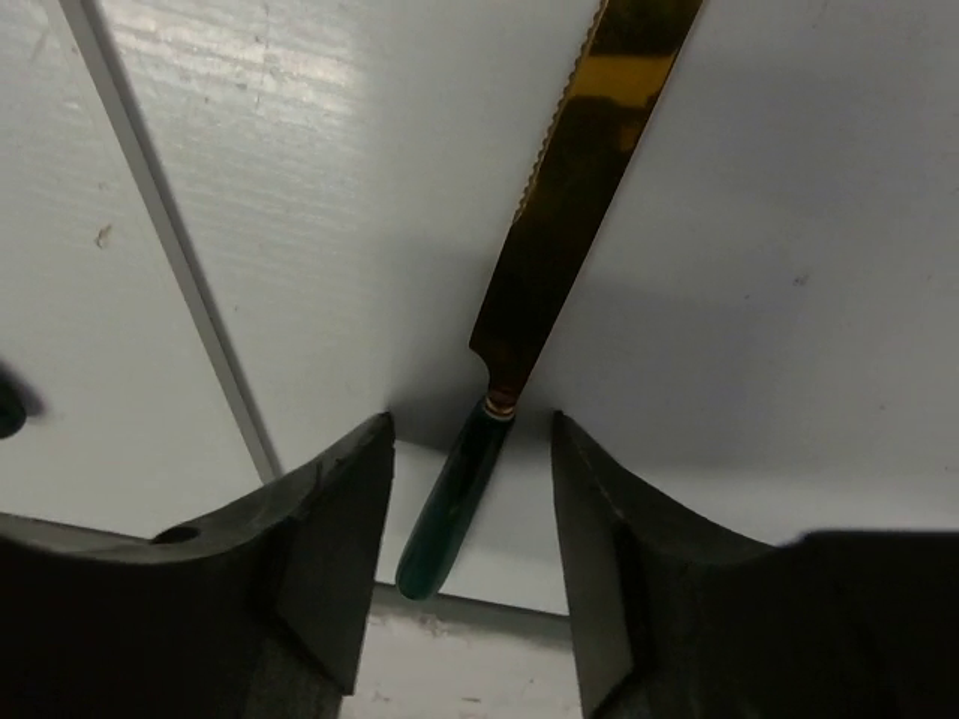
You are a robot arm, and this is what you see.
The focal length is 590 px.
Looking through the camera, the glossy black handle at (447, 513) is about 0.16 m away.
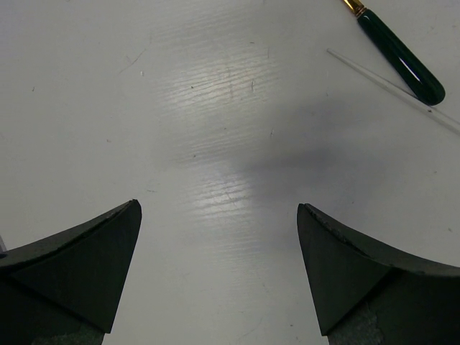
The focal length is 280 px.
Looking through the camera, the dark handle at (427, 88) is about 0.20 m away.
